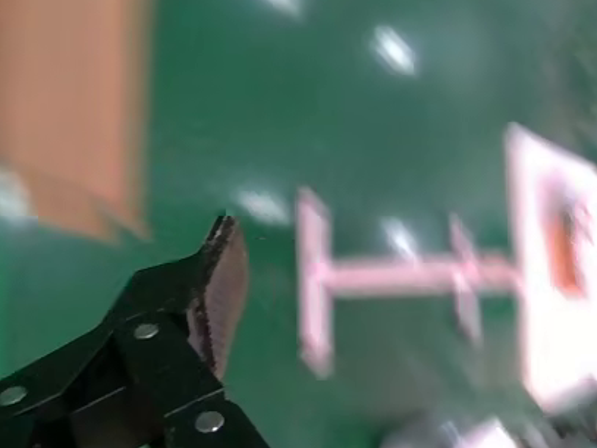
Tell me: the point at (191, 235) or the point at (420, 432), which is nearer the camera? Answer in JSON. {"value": "point at (191, 235)"}
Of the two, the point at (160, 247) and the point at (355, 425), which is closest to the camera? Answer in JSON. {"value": "point at (160, 247)"}
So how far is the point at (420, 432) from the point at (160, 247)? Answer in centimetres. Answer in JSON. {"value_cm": 46.6}
